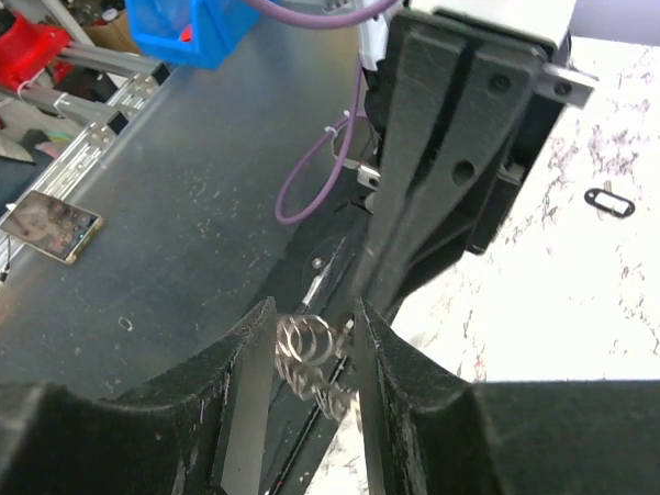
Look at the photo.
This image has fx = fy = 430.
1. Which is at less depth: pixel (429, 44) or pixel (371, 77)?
Pixel (429, 44)
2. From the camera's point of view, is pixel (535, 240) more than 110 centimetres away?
No
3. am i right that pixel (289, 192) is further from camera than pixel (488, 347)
Yes
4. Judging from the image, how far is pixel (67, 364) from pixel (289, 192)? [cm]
33.9 centimetres
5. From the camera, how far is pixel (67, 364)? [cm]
50.9 centimetres
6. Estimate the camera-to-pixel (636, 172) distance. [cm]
45.9 centimetres
